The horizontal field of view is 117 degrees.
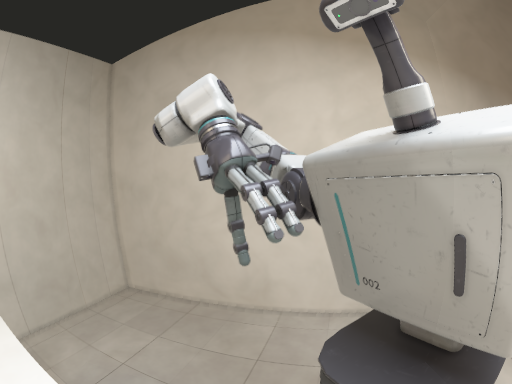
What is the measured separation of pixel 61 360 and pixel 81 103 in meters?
2.344

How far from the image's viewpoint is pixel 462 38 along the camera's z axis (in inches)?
48.66

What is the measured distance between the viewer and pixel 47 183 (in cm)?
171.5

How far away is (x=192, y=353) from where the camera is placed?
140.9 cm

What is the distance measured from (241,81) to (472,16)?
2.120 meters

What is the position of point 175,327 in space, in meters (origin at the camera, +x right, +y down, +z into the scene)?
(-0.642, 1.081, 1.739)

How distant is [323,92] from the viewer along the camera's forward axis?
1.682m

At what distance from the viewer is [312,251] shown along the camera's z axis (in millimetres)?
1809

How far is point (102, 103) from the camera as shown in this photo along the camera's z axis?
232.6 centimetres

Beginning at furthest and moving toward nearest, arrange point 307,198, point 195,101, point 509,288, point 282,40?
point 282,40, point 307,198, point 195,101, point 509,288

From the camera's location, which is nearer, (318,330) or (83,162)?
(318,330)

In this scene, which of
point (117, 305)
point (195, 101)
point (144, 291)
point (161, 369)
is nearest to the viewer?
point (195, 101)

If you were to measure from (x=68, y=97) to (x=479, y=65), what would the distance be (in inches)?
143.85

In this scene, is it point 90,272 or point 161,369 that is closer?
point 161,369

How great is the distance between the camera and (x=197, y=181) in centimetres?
208.8

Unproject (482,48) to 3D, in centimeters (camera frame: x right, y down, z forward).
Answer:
(179.8, -113.9, 117.9)

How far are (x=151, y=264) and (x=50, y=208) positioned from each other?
1165 mm

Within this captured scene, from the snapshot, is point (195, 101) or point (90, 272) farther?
point (90, 272)

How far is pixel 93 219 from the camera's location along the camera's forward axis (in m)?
2.204

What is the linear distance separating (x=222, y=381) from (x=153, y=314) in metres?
1.081

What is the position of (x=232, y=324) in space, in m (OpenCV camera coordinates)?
(-0.184, 1.038, 1.781)

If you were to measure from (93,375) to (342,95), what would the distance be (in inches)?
99.90

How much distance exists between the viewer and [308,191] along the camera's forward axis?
0.407 meters
